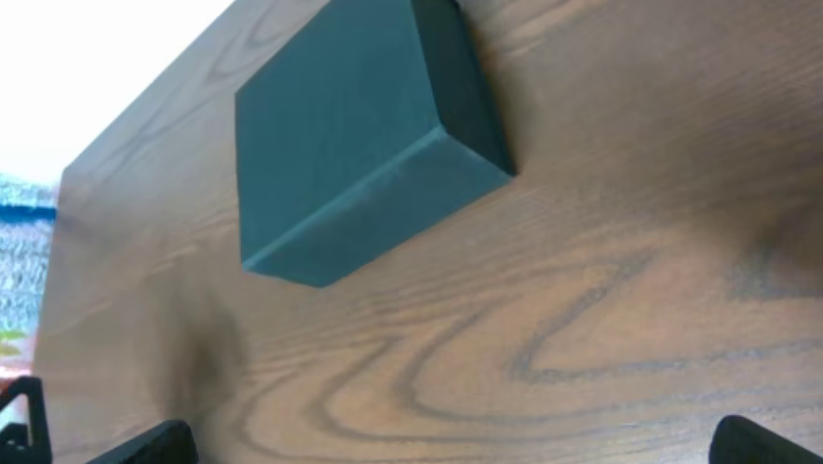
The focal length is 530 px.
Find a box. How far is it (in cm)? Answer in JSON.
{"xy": [373, 150], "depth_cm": 33.4}
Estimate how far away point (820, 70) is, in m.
0.270
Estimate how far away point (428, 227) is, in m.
0.400
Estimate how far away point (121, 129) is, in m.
0.864
